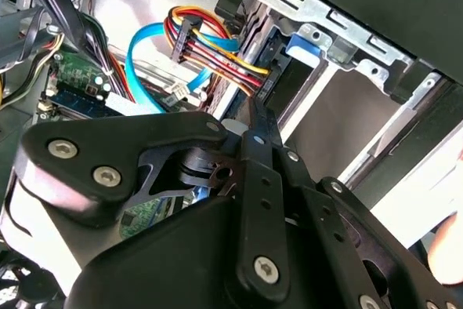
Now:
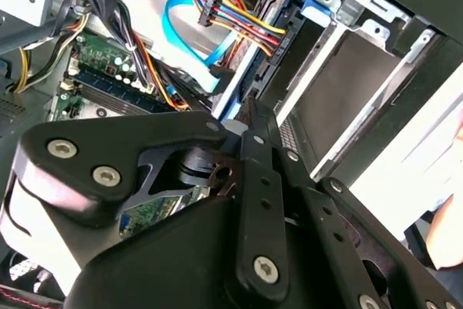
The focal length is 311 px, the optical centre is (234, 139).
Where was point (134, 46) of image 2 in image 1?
[111, 70]
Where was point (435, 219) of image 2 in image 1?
[437, 237]
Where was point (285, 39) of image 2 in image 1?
[268, 81]
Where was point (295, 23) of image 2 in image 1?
[280, 61]
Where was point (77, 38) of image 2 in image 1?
[54, 56]
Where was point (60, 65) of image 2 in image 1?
[38, 84]
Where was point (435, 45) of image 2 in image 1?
[441, 91]
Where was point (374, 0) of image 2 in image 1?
[370, 41]
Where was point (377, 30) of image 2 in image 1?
[374, 71]
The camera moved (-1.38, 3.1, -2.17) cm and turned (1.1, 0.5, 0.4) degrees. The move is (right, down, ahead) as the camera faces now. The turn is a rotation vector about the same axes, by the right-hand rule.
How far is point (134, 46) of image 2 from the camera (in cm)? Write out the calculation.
Match in image 1: (111, 70)
Lens distortion: small
Without the rotation = (111, 70) rotated by (-1.1, -0.5, -0.4) degrees = (108, 77)
Disparity in y = 77 - 46 = 31 px
Pixels from centre = 77 - 139 = -62 px
Depth = (focal length * move down - pixels from centre * move ahead) / disparity = (311 * 3.1 - (-62) * (-2.17)) / 31 = (964.1 - 134.54) / 31 = 829.56 / 31 = 26.8 cm
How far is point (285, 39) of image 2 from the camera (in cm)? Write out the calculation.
Match in image 1: (268, 81)
Lens distortion: small
Without the rotation = (268, 81) rotated by (-1.1, -0.5, -0.4) degrees = (265, 87)
Disparity in y = 87 - 39 = 48 px
Pixels from centre = 87 - 139 = -52 px
Depth = (focal length * move down - pixels from centre * move ahead) / disparity = (311 * 3.1 - (-52) * (-2.17)) / 48 = (964.1 - 112.84) / 48 = 851.26 / 48 = 17.7 cm
